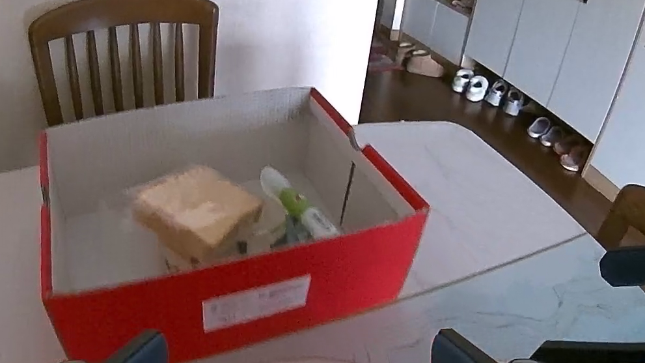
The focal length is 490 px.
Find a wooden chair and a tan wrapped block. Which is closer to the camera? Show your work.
Wooden chair: at (123, 13), depth ≈ 101.8 cm
Tan wrapped block: at (194, 208), depth ≈ 38.6 cm
Compare the depths: 38.6 < 101.8
Closer: tan wrapped block
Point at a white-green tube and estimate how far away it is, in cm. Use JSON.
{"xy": [299, 212], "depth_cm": 40.6}
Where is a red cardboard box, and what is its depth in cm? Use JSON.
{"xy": [239, 304], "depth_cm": 33.3}
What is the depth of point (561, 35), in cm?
192.4
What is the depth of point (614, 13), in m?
1.622
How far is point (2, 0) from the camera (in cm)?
88.6
